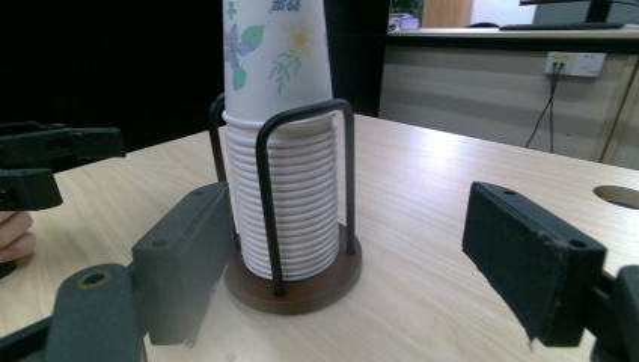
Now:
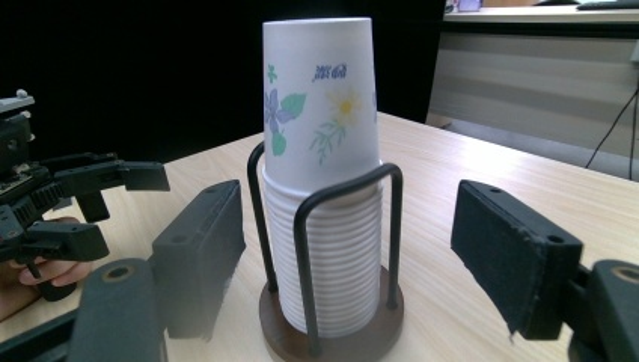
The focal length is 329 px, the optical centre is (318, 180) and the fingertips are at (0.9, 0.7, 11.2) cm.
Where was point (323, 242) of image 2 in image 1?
[283, 173]
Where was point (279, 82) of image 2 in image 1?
[239, 16]
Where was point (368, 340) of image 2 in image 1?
[330, 279]
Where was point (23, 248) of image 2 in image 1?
out of view
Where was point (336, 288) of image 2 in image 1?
[297, 225]
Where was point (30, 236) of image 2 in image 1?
out of view
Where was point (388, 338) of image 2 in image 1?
[348, 277]
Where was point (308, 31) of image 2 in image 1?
out of view
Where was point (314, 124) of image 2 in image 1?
[272, 54]
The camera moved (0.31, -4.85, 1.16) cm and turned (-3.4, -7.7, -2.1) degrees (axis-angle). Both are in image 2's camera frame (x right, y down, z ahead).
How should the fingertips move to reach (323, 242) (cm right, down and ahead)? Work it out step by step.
Match in image 1: (283, 173)
Lens distortion: small
Without the rotation = (283, 173) rotated by (3.4, 7.7, 2.1) degrees = (328, 153)
Disparity in y = 153 − 242 = -89 px
Pixels from centre = 153 − 180 = -27 px
Depth = (focal length × move down − pixels from centre × move ahead) ÷ disparity = (329 × (-4.85) − (-27) × 1.16) ÷ (-89) = (-1595.65 − (-31.32)) ÷ (-89) = -1564.33 ÷ (-89) = 17.6 cm
Right of the camera = (x − centre x) × depth ÷ focal length = (323 − 318) × 17.6 ÷ 329 = 0.3 cm
Down from the camera = (y − centre y) × depth ÷ focal length = (242 − 180) × 17.6 ÷ 329 = 3.3 cm
Offset = (right, down, depth) − fingertips = (0.3, 3.3, 17.6) − (0.9, 0.7, 11.2) = (-0.6, 2.6, 6.4) cm
Between the fingers? no
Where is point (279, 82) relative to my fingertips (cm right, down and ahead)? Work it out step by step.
Match in image 1: (239, 16)
Lens distortion: small
Without the rotation = (239, 16) rotated by (3.4, 7.7, 2.1) degrees = (289, -7)
Disparity in y = -7 − 82 = -89 px
Pixels from centre = -7 − 180 = -187 px
Depth = (focal length × move down − pixels from centre × move ahead) ÷ disparity = (329 × (-4.85) − (-187) × 1.16) ÷ (-89) = (-1595.65 − (-216.92)) ÷ (-89) = -1378.73 ÷ (-89) = 15.5 cm
Right of the camera = (x − centre x) × depth ÷ focal length = (279 − 318) × 15.5 ÷ 329 = -1.8 cm
Down from the camera = (y − centre y) × depth ÷ focal length = (82 − 180) × 15.5 ÷ 329 = -4.6 cm
Offset = (right, down, depth) − fingertips = (-1.8, -4.6, 15.5) − (0.9, 0.7, 11.2) = (-2.7, -5.3, 4.3) cm
Between the fingers? no
